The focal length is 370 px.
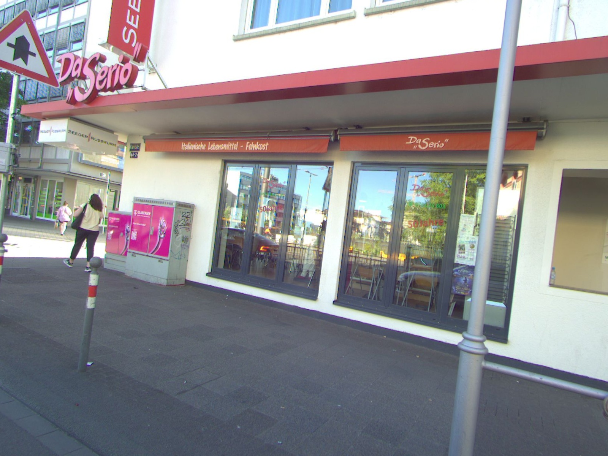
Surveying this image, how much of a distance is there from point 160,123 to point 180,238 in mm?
2357

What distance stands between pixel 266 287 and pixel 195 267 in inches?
77.6

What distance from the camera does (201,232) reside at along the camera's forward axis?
815 cm

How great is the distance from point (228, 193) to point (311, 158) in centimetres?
231

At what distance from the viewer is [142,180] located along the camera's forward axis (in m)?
9.35

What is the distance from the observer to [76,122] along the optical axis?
8.93 metres

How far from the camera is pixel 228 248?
926 cm

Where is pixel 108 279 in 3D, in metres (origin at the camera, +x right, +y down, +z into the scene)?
(-4.10, 1.05, 7.99)

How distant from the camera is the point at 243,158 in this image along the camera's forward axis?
771cm

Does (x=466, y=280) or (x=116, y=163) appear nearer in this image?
(x=466, y=280)

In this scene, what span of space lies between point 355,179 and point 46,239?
15.5 metres

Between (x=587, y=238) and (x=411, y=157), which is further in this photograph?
(x=587, y=238)

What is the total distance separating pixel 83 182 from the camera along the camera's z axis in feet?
84.6

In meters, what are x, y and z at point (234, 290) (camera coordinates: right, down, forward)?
(-1.39, 1.21, 7.54)

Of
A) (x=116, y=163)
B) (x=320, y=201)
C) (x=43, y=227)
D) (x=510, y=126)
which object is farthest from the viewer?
(x=116, y=163)

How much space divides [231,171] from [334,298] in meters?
3.65

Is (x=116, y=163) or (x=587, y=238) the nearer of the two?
(x=587, y=238)

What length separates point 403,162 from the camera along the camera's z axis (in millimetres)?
5956

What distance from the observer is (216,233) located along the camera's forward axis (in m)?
8.01

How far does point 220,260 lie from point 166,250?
1117 mm

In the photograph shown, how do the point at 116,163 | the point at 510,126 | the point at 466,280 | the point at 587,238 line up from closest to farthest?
1. the point at 510,126
2. the point at 466,280
3. the point at 587,238
4. the point at 116,163

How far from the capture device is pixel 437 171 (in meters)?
5.72

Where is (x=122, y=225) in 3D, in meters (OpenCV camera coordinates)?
(-4.25, -0.05, 8.95)
